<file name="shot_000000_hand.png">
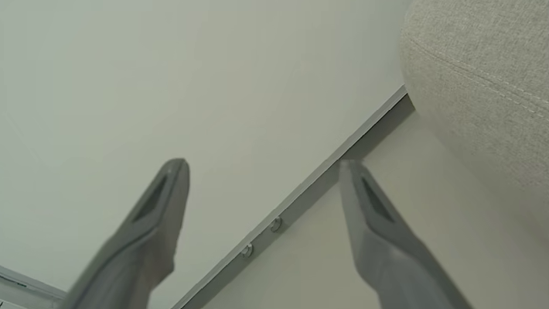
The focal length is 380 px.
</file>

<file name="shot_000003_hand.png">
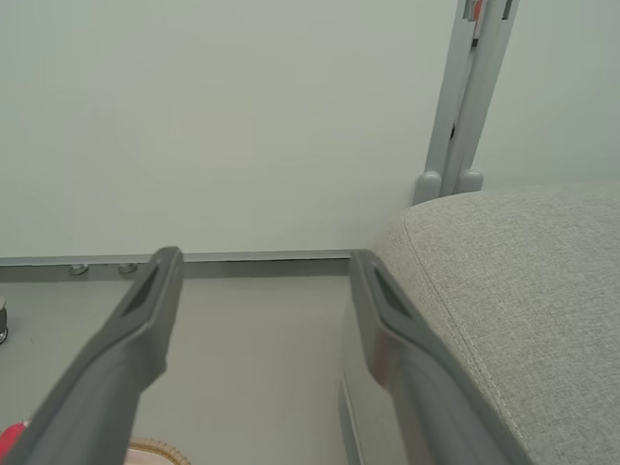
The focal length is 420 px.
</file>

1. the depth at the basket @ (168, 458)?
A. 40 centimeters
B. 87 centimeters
A.
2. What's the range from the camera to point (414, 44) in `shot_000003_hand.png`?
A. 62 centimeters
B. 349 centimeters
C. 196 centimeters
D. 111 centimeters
A.
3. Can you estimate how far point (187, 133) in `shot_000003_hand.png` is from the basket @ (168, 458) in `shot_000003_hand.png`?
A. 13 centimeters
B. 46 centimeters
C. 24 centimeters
B.
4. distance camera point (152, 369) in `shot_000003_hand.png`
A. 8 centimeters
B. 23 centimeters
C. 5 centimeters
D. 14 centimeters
A.
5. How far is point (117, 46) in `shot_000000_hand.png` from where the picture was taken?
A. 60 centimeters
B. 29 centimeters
A.
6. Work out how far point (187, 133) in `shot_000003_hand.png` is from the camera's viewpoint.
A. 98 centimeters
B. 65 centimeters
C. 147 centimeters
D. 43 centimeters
B.
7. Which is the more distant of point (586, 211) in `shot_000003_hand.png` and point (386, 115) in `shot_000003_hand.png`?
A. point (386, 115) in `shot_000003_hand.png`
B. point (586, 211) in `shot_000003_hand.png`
A.
